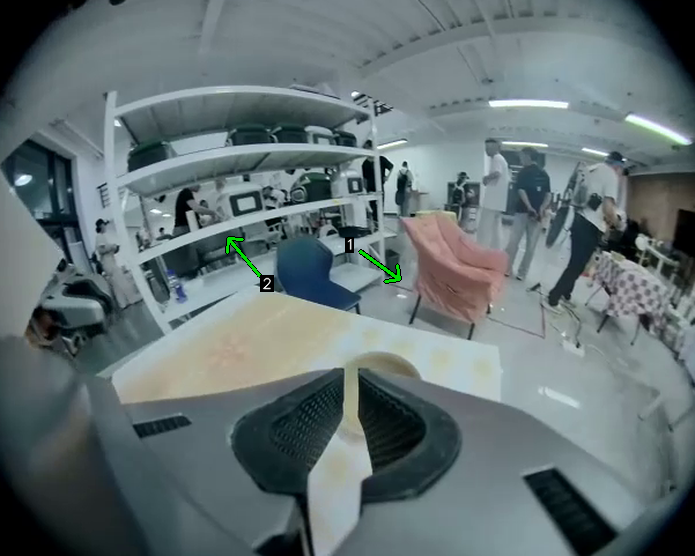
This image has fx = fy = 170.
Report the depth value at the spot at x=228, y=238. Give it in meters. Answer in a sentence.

The range from the camera to the spot at x=228, y=238 is 1.77 m.

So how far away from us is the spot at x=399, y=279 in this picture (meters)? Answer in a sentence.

The spot at x=399, y=279 has a depth from the camera of 2.20 m.

